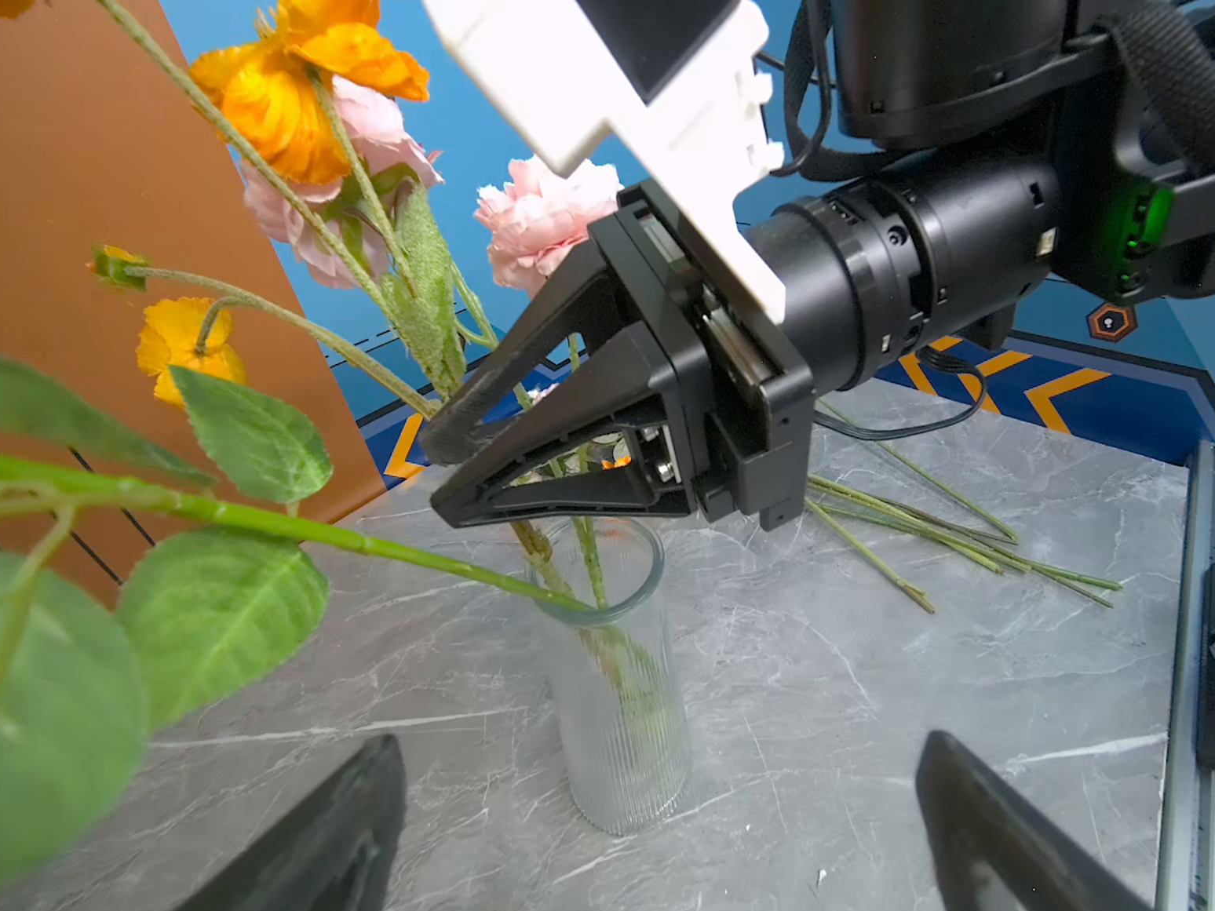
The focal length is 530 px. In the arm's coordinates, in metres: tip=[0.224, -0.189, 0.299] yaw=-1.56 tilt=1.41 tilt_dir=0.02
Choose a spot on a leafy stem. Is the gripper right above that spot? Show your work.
Leafy stem: at (255, 515)
Where the gripper would land: below the picture
Gap right in the picture ≈ -0.094 m
Gap up in the picture ≈ 0.049 m
Picture right, in the arm's axes = (cos(yaw), sin(yaw)) = (cos(-1.56), sin(-1.56)) = (0.011, -1.000)
Picture up, in the arm's axes = (-sin(yaw), cos(yaw)) = (1.000, 0.011)
Move = gap right × picture right + gap up × picture up = -0.094 × (0.011, -1.000) + 0.049 × (1.000, 0.011) = (0.048, 0.095) m
Goal = tip + move = (0.224, -0.189) + (0.048, 0.095) = (0.272, -0.094) m
Distance to move = √(0.048² + 0.095²) = 0.106 m
Lined up (within 0.02 m)? 0.106 ≥ 0.02, so no
